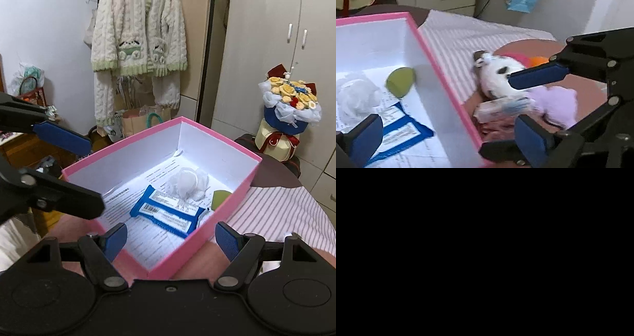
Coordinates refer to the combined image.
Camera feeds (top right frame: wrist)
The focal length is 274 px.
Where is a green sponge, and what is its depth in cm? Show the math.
Location: (400, 81)
Opposite edges: (390, 92), (412, 68)
Size in the image = √((412 − 390)² + (92 − 68)²) = 33 px
Physical size ≈ 5.3 cm
Depth = focal length × physical size / size in the image = 274 × 5.3 / 33 = 44.0 cm
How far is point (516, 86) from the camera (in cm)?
24.4
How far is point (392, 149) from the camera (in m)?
0.337
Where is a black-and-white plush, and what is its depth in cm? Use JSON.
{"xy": [496, 73], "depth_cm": 41.8}
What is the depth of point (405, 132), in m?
0.355
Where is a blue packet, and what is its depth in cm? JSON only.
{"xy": [402, 136], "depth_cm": 34.9}
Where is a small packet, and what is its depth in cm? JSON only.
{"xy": [500, 107], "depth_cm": 38.4}
